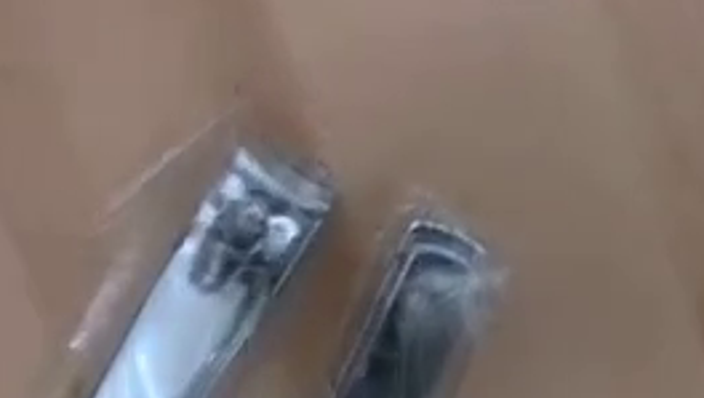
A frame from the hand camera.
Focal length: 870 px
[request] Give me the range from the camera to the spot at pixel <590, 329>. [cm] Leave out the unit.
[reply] 11.1
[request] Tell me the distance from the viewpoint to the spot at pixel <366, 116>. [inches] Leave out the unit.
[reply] 4.5
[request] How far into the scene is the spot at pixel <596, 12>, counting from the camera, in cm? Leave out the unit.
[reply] 10.7
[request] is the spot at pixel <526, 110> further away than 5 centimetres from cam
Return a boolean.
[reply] True
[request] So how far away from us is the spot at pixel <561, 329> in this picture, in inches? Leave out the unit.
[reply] 4.4
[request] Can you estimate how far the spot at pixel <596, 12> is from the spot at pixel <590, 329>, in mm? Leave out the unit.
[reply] 40
